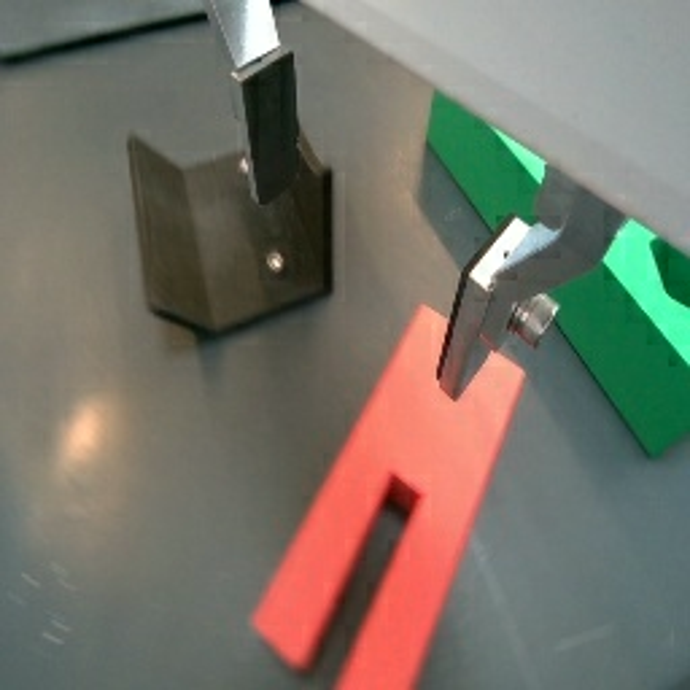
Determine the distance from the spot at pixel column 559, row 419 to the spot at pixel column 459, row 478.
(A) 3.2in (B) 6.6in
A
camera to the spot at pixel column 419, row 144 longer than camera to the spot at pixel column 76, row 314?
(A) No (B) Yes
B
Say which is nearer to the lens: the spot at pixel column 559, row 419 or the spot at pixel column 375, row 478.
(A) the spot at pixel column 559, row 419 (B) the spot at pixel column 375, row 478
B
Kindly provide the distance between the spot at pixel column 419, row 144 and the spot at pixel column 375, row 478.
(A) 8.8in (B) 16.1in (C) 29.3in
A
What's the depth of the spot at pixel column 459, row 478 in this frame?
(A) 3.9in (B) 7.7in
B
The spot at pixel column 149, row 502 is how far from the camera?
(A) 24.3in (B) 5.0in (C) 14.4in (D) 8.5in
D
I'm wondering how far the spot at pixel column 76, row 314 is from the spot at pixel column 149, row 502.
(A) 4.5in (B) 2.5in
A
